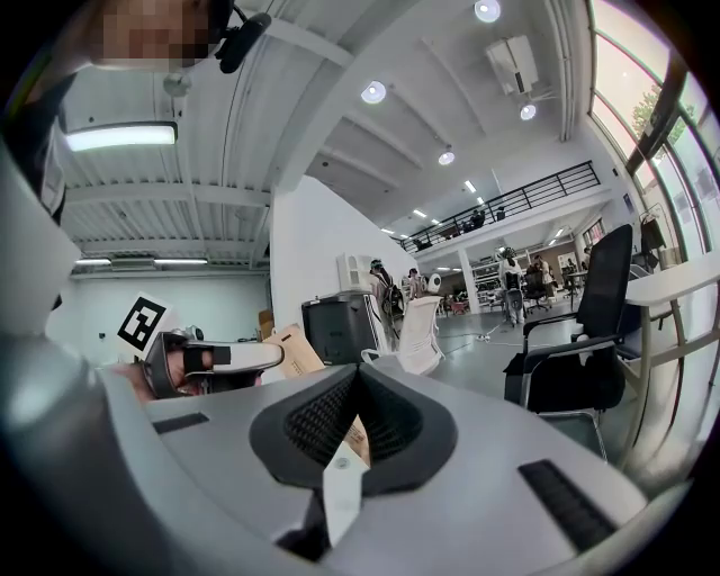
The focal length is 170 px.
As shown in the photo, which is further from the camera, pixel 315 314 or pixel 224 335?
pixel 224 335

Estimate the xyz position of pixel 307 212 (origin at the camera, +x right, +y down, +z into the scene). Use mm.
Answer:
(-942, -1256, 2813)

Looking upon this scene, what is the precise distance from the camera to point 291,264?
167.1 cm

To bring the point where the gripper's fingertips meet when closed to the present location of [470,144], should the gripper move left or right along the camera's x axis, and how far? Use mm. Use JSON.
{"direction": "right", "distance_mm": 3579}

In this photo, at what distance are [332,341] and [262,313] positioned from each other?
5.098 ft

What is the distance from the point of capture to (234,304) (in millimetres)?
3762

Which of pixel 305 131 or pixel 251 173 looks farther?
pixel 251 173

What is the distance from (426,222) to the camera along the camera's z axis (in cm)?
729.7

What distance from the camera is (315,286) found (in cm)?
255.4

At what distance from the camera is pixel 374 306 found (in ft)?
5.508

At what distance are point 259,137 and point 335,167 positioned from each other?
180.82 inches

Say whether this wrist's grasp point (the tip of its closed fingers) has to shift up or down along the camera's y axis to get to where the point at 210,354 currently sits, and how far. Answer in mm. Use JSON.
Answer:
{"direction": "down", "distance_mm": 20}

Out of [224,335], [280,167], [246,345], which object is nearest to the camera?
[246,345]

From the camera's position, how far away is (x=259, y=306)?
162.51 inches

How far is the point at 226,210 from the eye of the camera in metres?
2.136

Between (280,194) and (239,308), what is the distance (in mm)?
3459

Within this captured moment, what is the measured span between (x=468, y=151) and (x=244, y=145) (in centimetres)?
648.3

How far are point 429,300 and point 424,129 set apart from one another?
19.612 ft

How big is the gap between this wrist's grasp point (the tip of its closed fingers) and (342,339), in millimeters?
1328

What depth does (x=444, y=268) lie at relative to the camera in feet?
19.973

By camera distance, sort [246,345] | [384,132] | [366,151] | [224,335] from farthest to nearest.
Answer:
[366,151] > [384,132] > [224,335] > [246,345]

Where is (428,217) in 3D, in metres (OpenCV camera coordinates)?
(3.040, -2.978, 7.189)

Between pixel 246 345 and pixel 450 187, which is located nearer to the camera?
pixel 246 345

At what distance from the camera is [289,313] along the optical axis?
155.0cm

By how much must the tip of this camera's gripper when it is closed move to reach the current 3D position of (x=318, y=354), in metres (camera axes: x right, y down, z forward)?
(-0.377, 0.601, 1.356)

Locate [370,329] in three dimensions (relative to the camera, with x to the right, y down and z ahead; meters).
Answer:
(0.087, 0.417, 1.518)

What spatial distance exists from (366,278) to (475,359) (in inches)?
82.97
